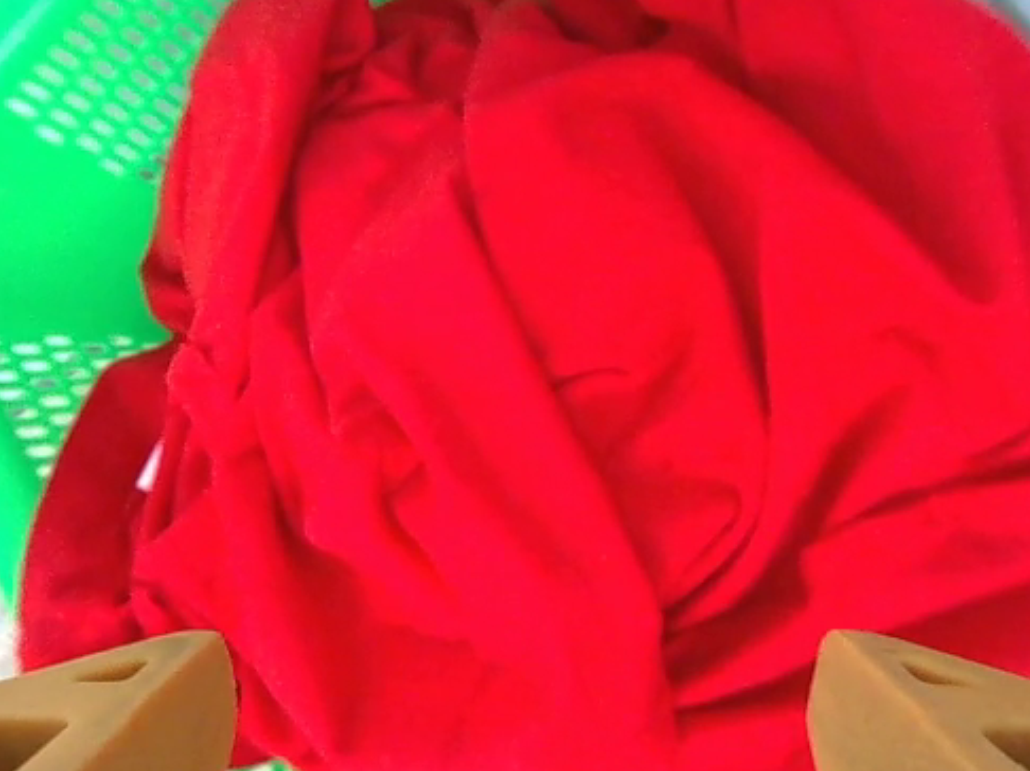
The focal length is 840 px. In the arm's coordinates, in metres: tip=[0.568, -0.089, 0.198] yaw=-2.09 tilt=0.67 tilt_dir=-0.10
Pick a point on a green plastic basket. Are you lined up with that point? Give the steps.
Green plastic basket: pixel (15, 214)
Going straight down, the gripper lands at: (640, 593)
Error right in the picture ≈ -0.209 m
Error up in the picture ≈ 0.109 m
Picture right, in the arm's axes = (cos(yaw), sin(yaw)) = (cos(-2.09), sin(-2.09)) = (-0.496, -0.868)
Picture up, in the arm's axes = (-sin(yaw), cos(yaw)) = (0.868, -0.496)
Move = error right × picture right + error up × picture up = -0.209 × (-0.496, -0.868) + 0.109 × (0.868, -0.496) = (0.198, 0.127) m
Goal = tip + move = (0.568, -0.089) + (0.198, 0.127) = (0.766, 0.038) m
Distance to move = √(0.198² + 0.127²) = 0.235 m
Lined up (within 0.02 m)? 0.235 ≥ 0.02, so no
